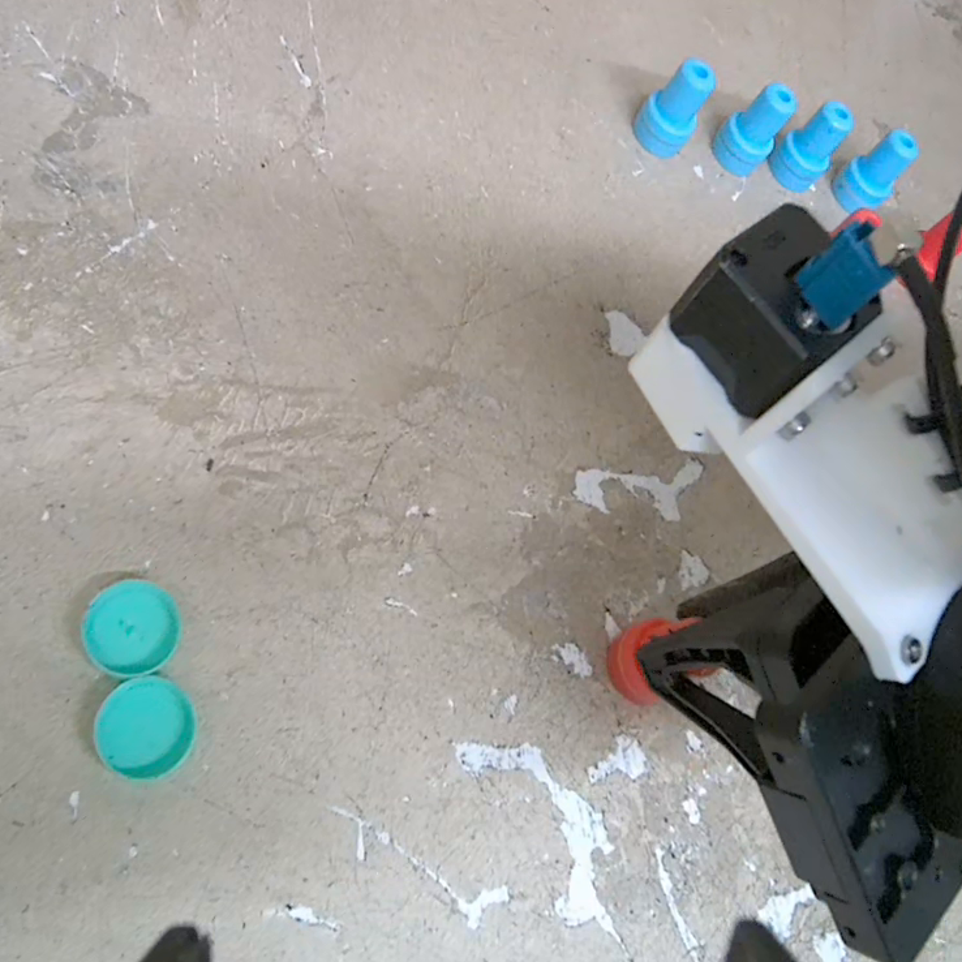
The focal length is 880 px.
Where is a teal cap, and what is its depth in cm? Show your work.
Location: (132, 636)
Edges: (92, 602), (171, 655)
Span in pixels = √((171 − 92)² + (655 − 602)²) = 95 px
True span ≈ 2.6 cm
Distance = focal length × true span / span in pixels = 880 × 2.6 / 95 = 24.1 cm
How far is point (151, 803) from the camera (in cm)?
23.9
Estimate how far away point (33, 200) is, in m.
0.294
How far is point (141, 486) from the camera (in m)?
0.270
